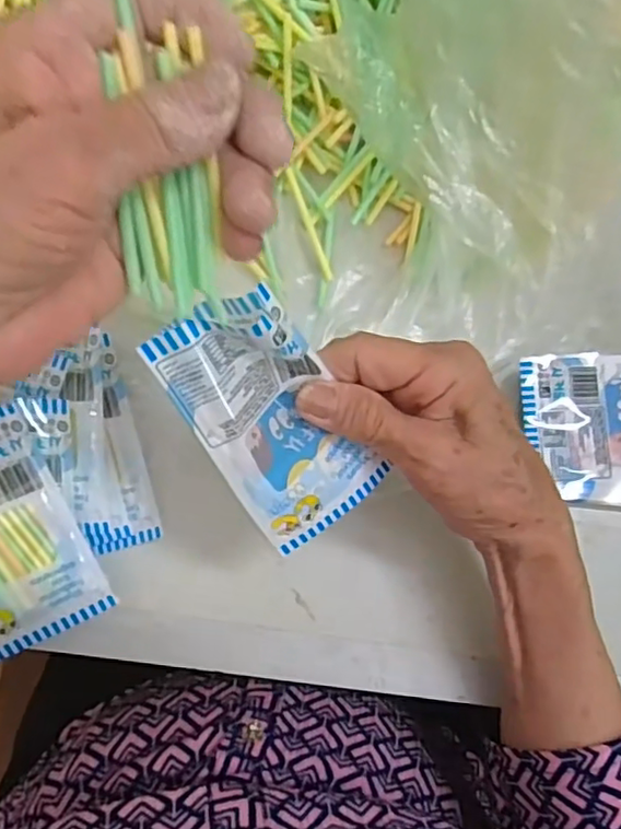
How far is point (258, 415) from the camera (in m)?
0.235
